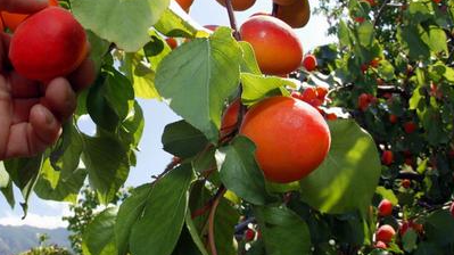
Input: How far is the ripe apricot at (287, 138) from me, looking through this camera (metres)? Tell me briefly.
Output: The camera sees the ripe apricot at (287, 138) at a depth of 0.435 meters.
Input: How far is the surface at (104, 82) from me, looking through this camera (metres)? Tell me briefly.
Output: The camera sees the surface at (104, 82) at a depth of 0.553 meters.
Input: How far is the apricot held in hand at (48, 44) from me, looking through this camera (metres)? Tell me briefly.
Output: The camera sees the apricot held in hand at (48, 44) at a depth of 0.457 meters.
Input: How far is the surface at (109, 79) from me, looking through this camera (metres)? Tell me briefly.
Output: The camera sees the surface at (109, 79) at a depth of 0.555 meters.
